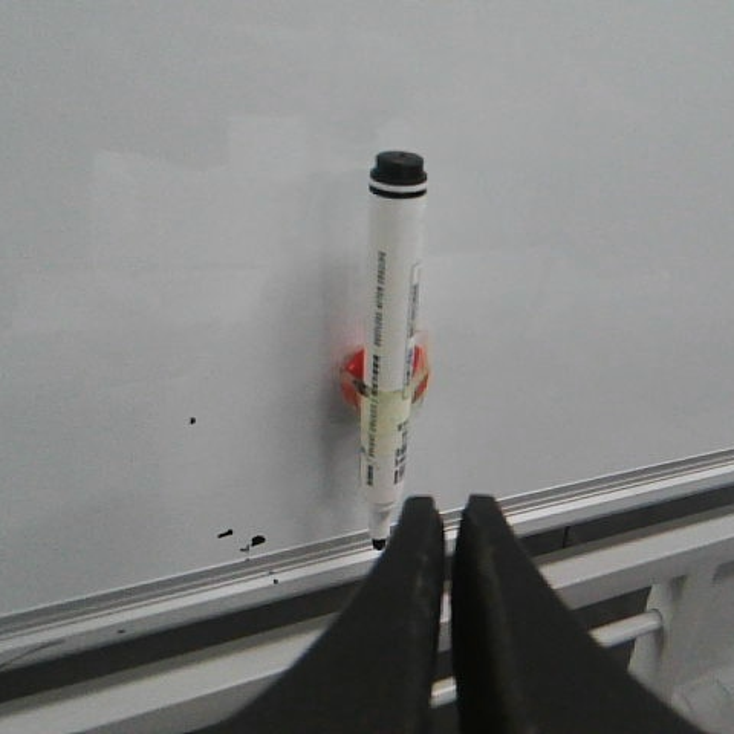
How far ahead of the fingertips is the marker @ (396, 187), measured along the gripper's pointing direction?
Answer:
Looks like 9.8 cm.
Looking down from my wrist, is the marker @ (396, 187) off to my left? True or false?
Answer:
True.
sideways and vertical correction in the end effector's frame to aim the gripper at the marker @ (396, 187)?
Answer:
Shift 1.3 cm to the left and 4.0 cm up.
